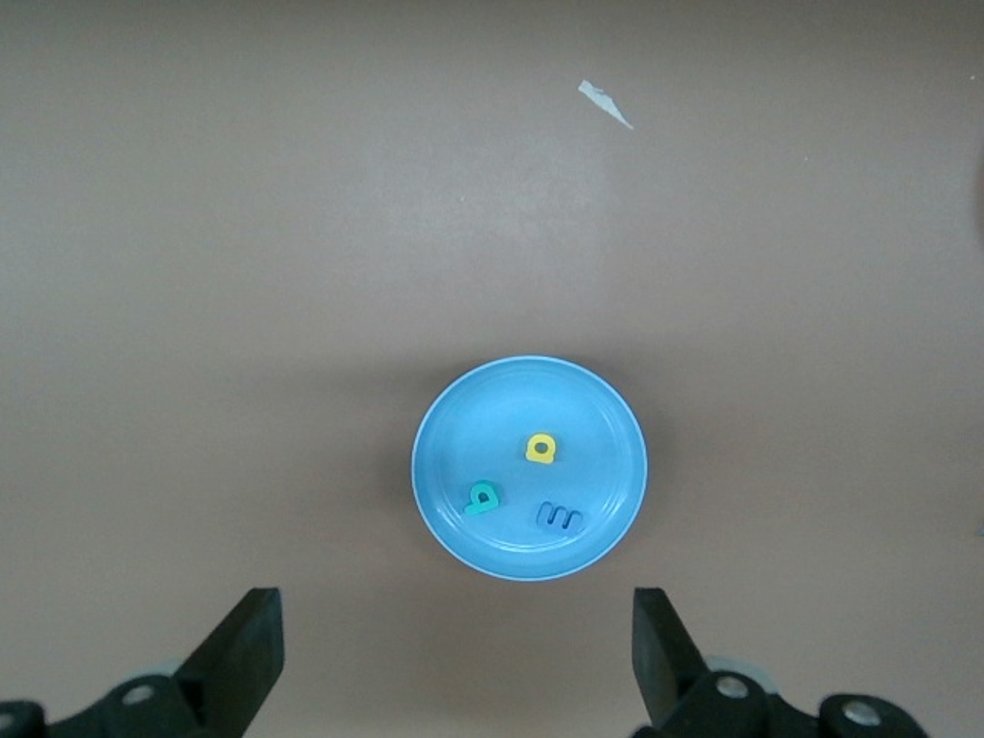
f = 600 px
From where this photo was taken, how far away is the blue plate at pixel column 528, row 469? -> 52.0 centimetres
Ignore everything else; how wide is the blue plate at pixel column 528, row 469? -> 19.6 centimetres
